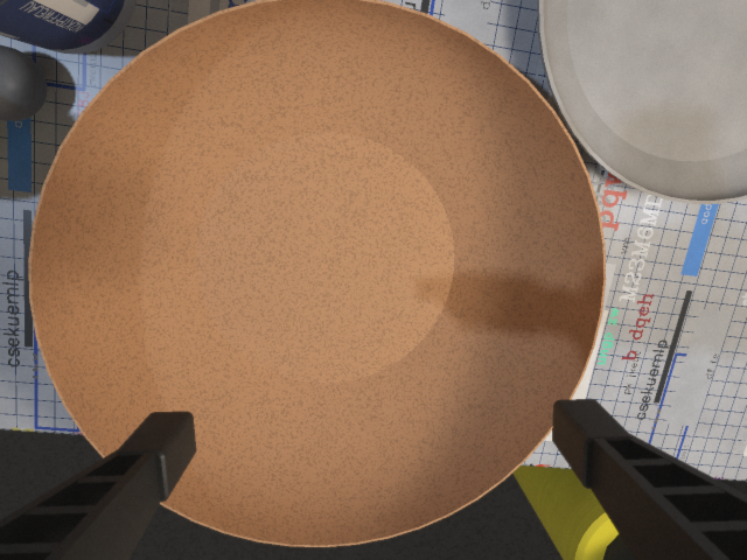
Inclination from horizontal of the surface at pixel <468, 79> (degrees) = 67
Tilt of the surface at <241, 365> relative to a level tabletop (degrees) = 38
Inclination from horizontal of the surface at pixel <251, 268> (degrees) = 0
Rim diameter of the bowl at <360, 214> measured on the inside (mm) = 234
